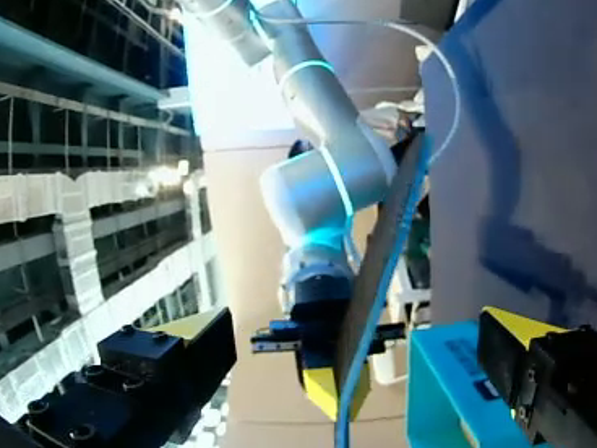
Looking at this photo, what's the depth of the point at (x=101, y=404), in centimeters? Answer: approximately 5.8 cm
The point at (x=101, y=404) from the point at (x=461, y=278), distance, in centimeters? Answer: approximately 75.9 cm
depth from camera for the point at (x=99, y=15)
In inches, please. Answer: approximately 156.7 in
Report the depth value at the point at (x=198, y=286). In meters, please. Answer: approximately 7.028 m
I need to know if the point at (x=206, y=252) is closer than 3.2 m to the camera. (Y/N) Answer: N
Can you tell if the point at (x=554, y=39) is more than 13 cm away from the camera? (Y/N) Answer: Y
